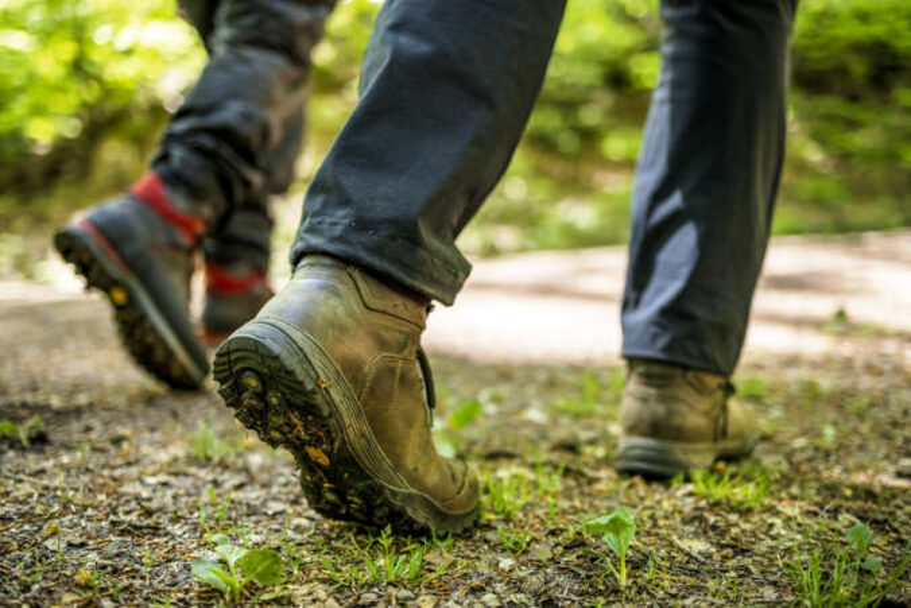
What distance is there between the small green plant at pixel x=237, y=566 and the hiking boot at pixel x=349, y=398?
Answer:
About 182 mm
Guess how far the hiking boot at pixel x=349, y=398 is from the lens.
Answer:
About 797 mm
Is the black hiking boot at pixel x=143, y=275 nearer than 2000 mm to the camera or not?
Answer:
Yes
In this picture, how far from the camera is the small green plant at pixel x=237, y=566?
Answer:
About 823 mm
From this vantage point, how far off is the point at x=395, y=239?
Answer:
About 805 mm
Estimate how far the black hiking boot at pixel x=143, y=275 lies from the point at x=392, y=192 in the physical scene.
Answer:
About 519 mm
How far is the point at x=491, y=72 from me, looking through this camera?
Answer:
About 830 mm
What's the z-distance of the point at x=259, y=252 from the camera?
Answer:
About 1653 mm
